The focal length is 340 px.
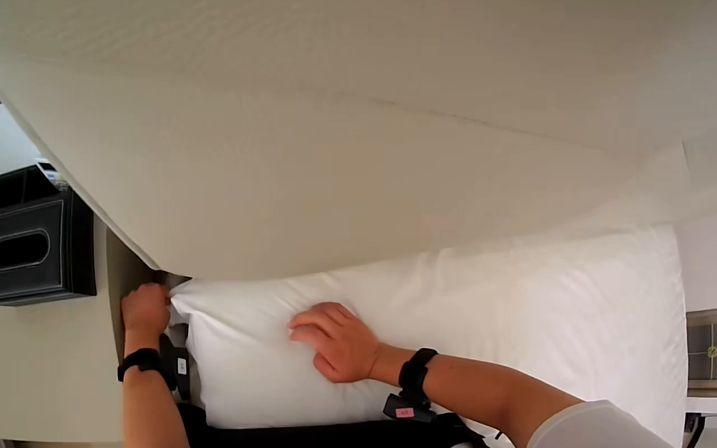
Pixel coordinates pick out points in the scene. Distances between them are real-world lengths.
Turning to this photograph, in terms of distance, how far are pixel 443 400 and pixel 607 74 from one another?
101.9 centimetres

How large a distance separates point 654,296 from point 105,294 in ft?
4.603

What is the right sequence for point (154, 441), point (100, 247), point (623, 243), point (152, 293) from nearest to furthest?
point (154, 441) < point (100, 247) < point (152, 293) < point (623, 243)

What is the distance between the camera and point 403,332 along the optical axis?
0.494 meters

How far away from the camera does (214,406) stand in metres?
0.391

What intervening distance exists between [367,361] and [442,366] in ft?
0.348

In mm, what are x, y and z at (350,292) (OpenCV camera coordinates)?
(-12, 97, 485)

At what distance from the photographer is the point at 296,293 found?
456 mm

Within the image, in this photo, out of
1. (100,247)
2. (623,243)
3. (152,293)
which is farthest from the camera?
(623,243)

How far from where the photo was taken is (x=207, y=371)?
389 millimetres

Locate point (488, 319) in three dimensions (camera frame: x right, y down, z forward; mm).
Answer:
(219, 158, 534)

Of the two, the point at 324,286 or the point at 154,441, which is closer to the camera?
the point at 154,441

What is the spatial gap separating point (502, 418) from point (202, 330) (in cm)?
37.7

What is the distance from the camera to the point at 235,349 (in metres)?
0.391

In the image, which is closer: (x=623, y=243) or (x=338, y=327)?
(x=338, y=327)

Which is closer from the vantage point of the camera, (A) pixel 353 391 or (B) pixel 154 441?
(B) pixel 154 441

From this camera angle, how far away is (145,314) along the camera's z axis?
0.416 meters

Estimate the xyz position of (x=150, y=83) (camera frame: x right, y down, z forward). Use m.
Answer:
(-0.433, -0.304, 0.579)

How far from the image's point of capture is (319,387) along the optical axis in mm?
427

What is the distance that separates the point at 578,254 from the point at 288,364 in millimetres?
646

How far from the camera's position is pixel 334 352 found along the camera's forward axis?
42.0cm

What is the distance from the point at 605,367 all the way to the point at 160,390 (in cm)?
89.7

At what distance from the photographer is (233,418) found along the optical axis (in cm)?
39.0
